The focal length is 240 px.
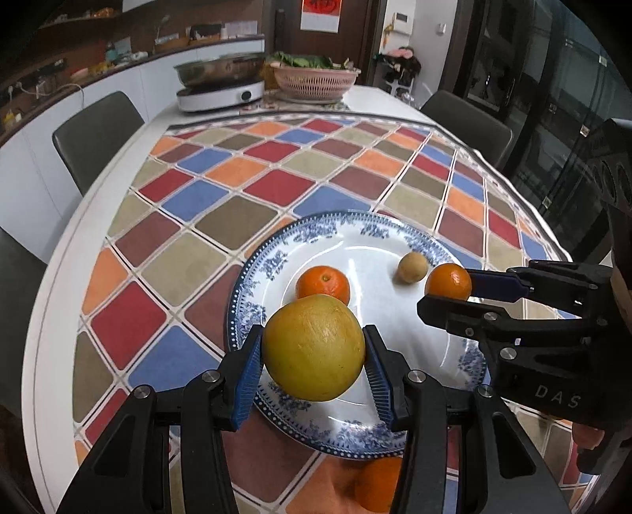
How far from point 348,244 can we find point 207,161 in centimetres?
25.7

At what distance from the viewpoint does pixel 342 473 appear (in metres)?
0.12

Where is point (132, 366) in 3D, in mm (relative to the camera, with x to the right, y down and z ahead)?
(-144, 77, 142)

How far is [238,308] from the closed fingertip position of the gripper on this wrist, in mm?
68

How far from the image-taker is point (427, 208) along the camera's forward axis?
0.942 ft

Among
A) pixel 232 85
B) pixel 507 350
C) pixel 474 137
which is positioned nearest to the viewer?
pixel 507 350

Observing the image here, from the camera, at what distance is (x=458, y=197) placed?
31.9 cm

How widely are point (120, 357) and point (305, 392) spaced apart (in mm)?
168

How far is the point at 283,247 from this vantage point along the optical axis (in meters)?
0.21

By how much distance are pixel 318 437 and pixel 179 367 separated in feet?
0.36

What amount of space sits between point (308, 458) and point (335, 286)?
120mm

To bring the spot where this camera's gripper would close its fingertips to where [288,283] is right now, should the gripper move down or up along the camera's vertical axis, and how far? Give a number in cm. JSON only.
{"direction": "up", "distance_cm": 2.3}

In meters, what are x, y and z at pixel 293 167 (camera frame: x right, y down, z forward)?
(-0.028, -0.142, 0.317)

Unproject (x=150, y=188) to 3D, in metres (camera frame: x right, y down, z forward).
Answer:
(-0.232, -0.115, 0.277)

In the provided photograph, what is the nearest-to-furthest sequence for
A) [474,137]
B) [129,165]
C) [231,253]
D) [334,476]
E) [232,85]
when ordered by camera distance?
1. [334,476]
2. [231,253]
3. [129,165]
4. [232,85]
5. [474,137]

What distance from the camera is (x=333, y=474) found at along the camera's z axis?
0.12 metres

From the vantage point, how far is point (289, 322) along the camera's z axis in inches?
3.70

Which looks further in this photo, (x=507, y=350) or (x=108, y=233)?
(x=108, y=233)

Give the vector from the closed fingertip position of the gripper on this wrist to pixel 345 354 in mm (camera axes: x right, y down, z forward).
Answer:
(13, -1, -39)

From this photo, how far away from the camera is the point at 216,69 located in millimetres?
394

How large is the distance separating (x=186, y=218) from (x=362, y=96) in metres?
0.76

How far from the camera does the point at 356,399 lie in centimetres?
14.6

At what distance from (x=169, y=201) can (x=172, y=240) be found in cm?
7.6

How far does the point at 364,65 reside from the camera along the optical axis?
5.149ft

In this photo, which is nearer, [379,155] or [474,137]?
[379,155]

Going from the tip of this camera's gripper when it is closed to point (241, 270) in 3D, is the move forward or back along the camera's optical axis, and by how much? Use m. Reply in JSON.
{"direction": "forward", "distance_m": 0.059}
